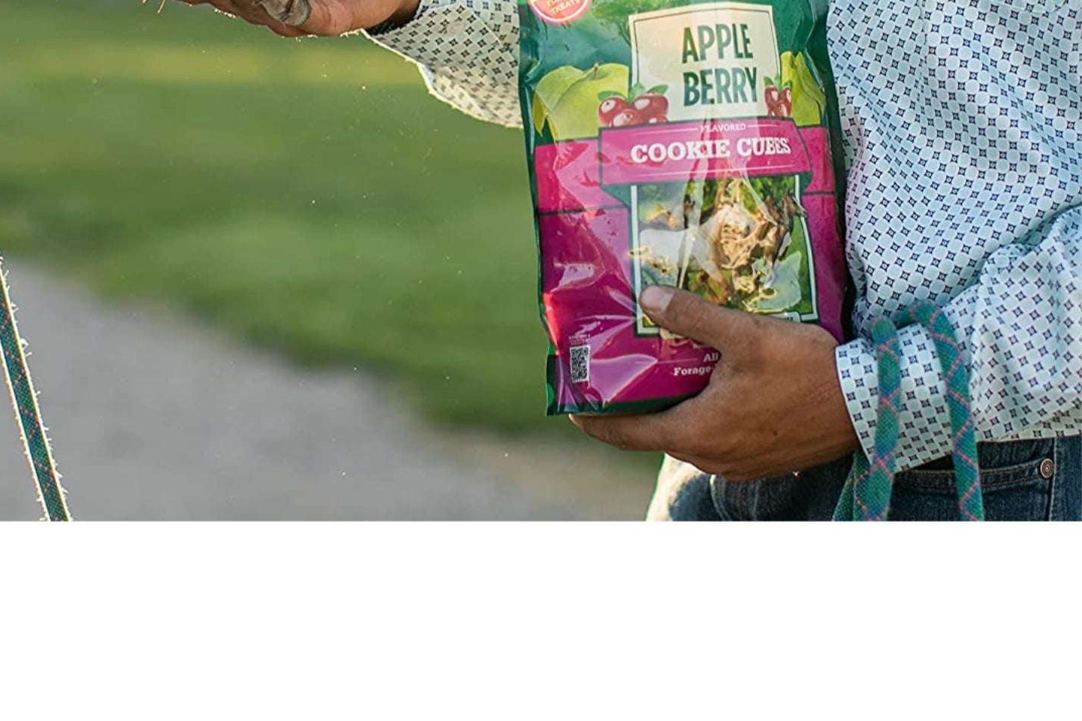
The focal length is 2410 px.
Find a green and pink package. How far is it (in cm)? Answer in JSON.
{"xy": [674, 127], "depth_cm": 156.5}
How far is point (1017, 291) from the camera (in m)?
1.468
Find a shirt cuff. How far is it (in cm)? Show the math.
Position in the image: (914, 400)
Endpoints: (863, 339), (935, 458)
Size in the image = √((935 - 863)² + (458 - 339)²) = 139 px
True size ≈ 8.7 cm
Distance = focal length · true size / size in the image = 2410 · 8.7 / 139 = 150.8 cm
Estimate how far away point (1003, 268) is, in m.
1.485
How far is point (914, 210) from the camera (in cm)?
153.2
